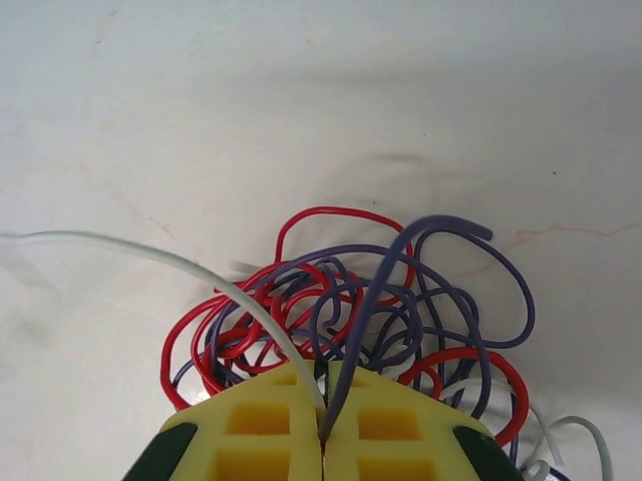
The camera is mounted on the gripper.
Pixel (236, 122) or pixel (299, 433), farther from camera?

pixel (236, 122)

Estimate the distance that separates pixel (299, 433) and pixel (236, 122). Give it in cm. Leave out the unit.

10.6

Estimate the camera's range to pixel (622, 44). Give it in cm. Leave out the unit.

10.4

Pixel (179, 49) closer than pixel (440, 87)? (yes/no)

no

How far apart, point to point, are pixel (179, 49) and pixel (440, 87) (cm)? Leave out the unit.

9.3

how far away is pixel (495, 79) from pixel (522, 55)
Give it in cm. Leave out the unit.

0.9

